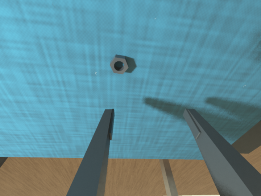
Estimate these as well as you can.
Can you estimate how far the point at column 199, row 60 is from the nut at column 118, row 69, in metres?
about 0.085 meters
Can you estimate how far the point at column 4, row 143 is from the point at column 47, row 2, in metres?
about 0.241 meters
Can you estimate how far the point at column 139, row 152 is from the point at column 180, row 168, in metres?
about 2.688 meters
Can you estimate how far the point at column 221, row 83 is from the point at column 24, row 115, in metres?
about 0.261 meters
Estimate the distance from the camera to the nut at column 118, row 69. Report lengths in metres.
about 0.121 meters
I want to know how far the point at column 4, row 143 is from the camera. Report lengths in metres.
about 0.203 meters
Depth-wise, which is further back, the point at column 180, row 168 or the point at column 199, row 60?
the point at column 180, row 168
